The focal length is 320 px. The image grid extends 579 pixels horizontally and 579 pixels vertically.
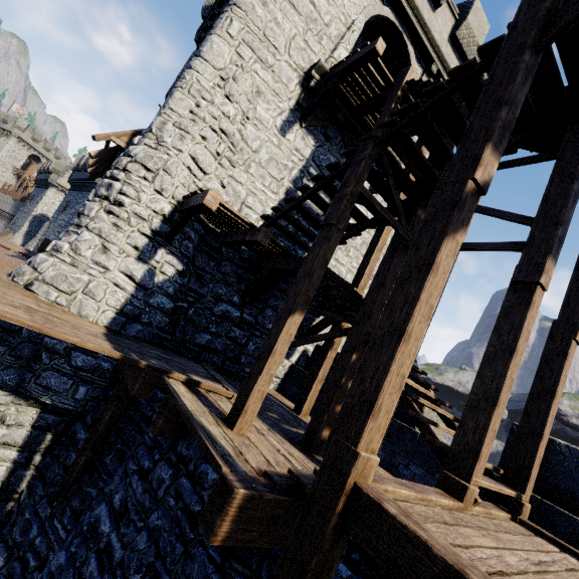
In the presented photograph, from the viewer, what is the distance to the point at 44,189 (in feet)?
148

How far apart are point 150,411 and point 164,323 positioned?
2621mm

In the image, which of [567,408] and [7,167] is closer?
[7,167]

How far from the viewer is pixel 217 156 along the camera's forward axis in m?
8.65

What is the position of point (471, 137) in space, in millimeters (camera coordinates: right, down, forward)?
(1782, -1482, 3126)

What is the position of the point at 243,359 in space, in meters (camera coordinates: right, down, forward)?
(-1.35, 2.08, 9.51)

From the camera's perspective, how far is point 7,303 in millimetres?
5163

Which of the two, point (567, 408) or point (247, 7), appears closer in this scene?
point (247, 7)

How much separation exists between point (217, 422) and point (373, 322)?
3.13 metres

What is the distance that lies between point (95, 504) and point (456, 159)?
22.5 feet

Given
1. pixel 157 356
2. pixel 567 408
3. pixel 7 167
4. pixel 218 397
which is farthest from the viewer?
pixel 567 408

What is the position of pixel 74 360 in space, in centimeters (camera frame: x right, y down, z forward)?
(-440, 146, 665)

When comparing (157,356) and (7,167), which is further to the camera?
(7,167)

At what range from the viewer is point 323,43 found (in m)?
10.2

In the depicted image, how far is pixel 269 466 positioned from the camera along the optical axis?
3.90 m

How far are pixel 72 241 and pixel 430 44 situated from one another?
46.7ft

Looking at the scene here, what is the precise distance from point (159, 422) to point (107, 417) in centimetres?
210

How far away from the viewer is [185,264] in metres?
8.47

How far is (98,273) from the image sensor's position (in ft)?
23.0

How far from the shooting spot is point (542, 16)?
3210mm

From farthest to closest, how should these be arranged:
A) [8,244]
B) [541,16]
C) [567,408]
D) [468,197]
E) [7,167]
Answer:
[567,408] → [7,167] → [8,244] → [541,16] → [468,197]

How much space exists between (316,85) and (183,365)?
8.93 metres

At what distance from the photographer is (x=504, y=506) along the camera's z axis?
4.63m
